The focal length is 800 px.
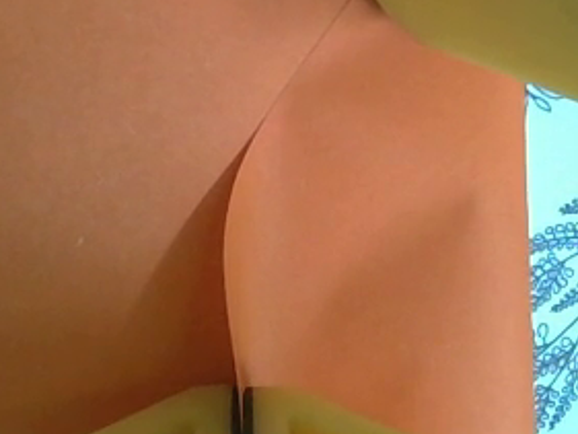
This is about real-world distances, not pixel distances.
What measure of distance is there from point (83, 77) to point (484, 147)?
4.9 cm

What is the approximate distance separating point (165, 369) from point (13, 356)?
0.017 metres

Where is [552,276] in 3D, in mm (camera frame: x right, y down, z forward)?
(35, 8, 110)

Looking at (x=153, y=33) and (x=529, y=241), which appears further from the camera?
(x=529, y=241)

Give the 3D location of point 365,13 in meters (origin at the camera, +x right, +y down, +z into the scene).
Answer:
(0.009, -0.023, 0.089)

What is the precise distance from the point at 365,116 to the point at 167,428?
40mm

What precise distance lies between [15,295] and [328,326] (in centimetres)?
3.6

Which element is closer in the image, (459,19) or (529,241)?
(459,19)

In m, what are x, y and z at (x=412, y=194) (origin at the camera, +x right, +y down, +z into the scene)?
(0.015, -0.003, 0.097)

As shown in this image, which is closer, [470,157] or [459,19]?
[459,19]

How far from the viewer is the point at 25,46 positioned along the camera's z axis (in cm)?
7.7

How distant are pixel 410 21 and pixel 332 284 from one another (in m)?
0.032

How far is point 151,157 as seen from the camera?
3.37 inches

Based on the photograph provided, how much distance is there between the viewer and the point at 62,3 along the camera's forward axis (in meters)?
0.078

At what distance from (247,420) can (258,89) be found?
0.114 feet

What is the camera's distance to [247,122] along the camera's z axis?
0.088 m

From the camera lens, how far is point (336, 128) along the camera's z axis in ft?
0.302

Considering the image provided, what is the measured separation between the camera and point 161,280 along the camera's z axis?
0.090 meters

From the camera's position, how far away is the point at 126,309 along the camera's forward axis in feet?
0.293

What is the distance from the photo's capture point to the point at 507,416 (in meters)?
0.110

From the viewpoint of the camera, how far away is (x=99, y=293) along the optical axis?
8.8 cm
